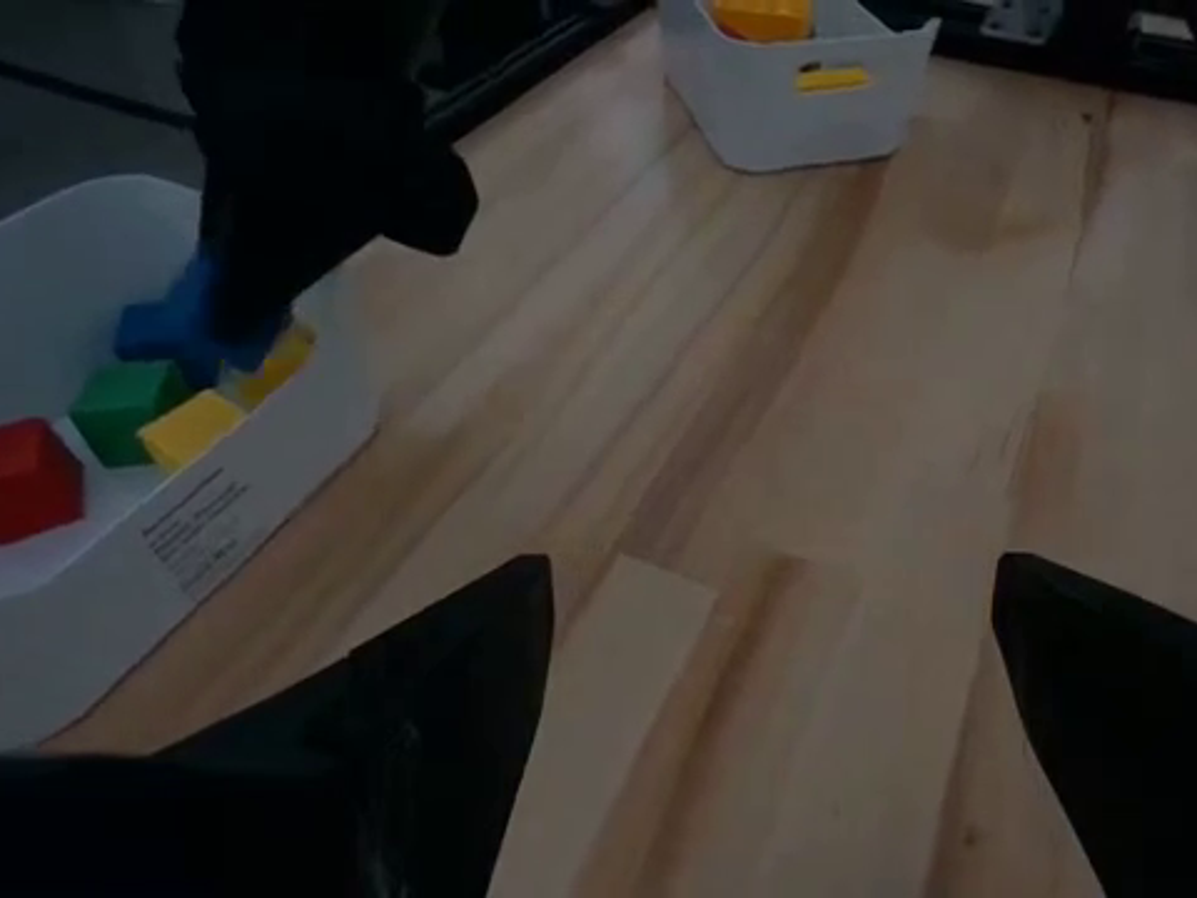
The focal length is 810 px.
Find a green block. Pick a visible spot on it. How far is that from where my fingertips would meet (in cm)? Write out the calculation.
Where the fingertips would meet: pixel (784, 598), depth ~ 11.0 cm
Green block: pixel (135, 390), depth ~ 30.7 cm
Forward = object depth - fingertip depth = 30.7 - 11.0 = 19.7 cm
Right of the fingertips ~ -23.0 cm
Down from the fingertips ~ -4.5 cm
Straight-line distance = sqrt(forward**2 + right**2 + down**2) = sqrt(19.7**2 + (-23.0)**2 + (-4.5)**2) = 30.6 cm
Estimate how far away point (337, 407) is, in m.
0.315
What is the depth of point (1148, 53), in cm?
60.1
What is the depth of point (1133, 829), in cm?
7.8
